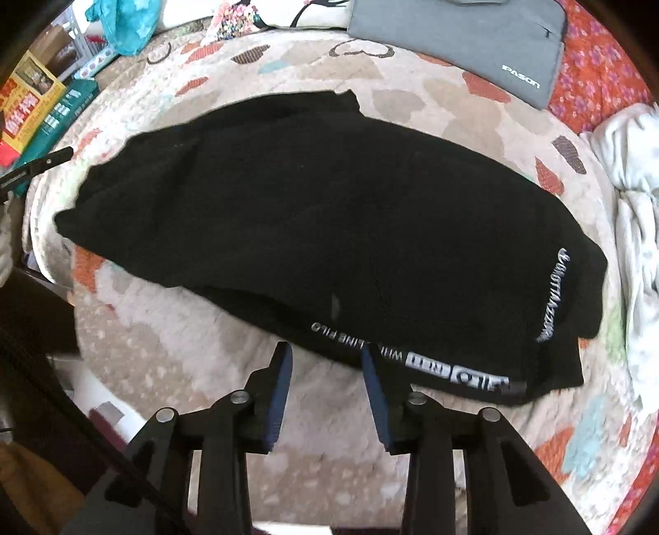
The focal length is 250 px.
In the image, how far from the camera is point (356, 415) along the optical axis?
134 millimetres

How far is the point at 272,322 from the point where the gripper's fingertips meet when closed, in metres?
0.04

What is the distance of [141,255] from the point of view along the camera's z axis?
0.17 meters

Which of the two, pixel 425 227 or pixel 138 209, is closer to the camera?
pixel 425 227

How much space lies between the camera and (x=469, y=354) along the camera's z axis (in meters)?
0.13

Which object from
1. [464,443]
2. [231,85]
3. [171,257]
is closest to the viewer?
[464,443]

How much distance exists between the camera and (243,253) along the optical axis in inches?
6.12

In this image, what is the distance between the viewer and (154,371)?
148 mm

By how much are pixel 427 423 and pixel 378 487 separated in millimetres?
101

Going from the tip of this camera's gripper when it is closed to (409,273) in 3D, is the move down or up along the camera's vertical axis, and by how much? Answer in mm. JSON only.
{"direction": "up", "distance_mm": 42}

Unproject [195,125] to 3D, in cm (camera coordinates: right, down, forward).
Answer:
(-14.1, -17.1, 20.8)

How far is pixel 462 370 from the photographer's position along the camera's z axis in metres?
0.13

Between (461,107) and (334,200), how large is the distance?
24.5 cm

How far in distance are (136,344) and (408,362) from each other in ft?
0.66

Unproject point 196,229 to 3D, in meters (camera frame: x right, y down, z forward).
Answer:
(-0.096, -0.040, 0.169)

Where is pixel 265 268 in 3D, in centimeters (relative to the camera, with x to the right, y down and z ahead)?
(-3.6, -0.9, 14.9)

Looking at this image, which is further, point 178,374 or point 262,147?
point 262,147

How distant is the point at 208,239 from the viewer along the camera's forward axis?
16.5 cm

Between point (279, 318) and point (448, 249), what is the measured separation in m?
0.11

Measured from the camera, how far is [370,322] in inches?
5.63

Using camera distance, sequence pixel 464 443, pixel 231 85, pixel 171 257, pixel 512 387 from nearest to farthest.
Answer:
pixel 464 443 → pixel 512 387 → pixel 171 257 → pixel 231 85

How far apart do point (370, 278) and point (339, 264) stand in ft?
0.07

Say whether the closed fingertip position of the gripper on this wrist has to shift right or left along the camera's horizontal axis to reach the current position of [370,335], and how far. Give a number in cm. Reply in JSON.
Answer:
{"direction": "right", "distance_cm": 2.5}

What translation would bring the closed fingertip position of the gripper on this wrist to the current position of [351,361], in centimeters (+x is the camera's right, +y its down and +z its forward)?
(1.4, 0.9, 1.3)

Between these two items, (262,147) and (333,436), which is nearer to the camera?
(333,436)

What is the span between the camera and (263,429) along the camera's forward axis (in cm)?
6.6

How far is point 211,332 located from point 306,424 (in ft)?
0.28
